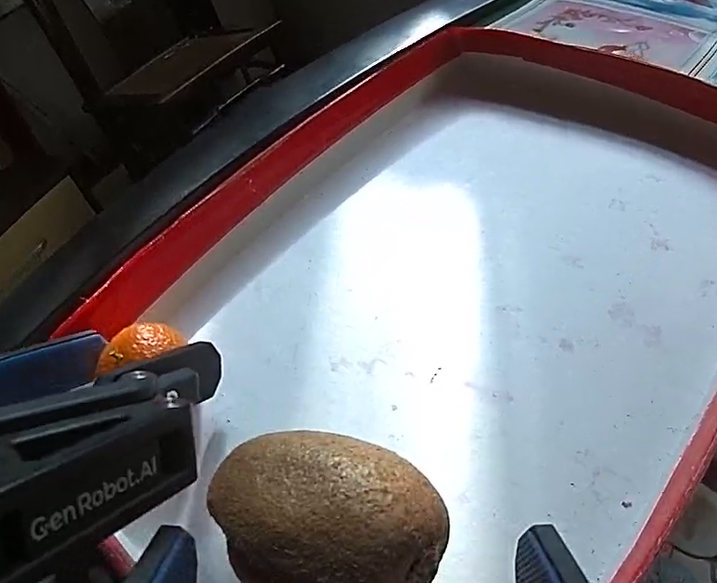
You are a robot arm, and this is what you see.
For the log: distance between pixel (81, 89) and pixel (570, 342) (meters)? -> roughly 1.592 m
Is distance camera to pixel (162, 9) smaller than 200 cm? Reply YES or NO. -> YES
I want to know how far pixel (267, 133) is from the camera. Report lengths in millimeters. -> roughly 314 mm
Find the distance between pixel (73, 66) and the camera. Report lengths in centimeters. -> roughly 134.7 cm
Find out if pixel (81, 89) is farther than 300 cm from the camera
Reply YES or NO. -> NO
